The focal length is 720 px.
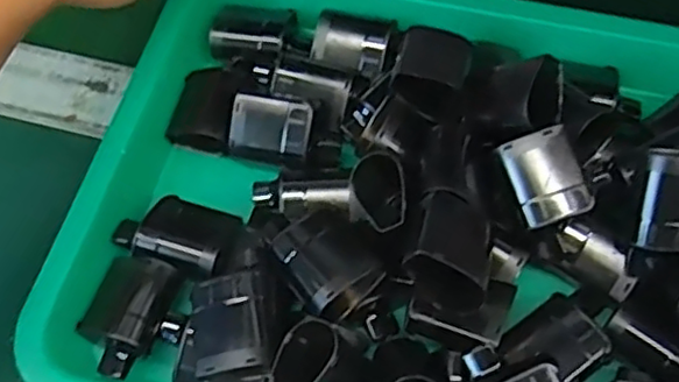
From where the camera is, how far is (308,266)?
0.311 meters

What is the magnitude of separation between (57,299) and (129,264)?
35 millimetres

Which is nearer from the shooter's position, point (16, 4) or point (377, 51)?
point (16, 4)

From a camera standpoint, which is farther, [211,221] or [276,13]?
[276,13]

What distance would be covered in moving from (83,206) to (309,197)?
0.354 ft

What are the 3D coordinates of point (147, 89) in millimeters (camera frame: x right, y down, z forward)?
(-100, -53, 381)

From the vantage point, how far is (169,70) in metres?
0.392

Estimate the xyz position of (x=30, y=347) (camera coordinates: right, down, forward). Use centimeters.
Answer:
(-13.4, 6.8, 31.3)

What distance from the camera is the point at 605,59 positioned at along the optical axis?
389mm

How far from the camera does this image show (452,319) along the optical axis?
0.970 feet

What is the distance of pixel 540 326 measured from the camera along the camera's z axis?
31.7 cm

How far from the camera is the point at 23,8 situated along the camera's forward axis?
329 millimetres

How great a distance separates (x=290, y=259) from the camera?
31.4 centimetres

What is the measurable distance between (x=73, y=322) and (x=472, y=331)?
182mm

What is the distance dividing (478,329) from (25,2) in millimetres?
244

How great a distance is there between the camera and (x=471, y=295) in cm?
28.5

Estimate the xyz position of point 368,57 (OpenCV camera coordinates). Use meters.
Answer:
(0.016, -0.072, 0.393)

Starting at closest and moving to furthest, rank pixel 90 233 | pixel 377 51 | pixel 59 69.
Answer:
pixel 90 233 < pixel 377 51 < pixel 59 69

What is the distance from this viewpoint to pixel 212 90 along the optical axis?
385mm

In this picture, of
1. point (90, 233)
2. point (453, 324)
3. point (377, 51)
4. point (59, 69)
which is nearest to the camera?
point (453, 324)

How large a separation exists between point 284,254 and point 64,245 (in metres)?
0.107

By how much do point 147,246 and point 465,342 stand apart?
0.506ft

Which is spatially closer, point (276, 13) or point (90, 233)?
point (90, 233)
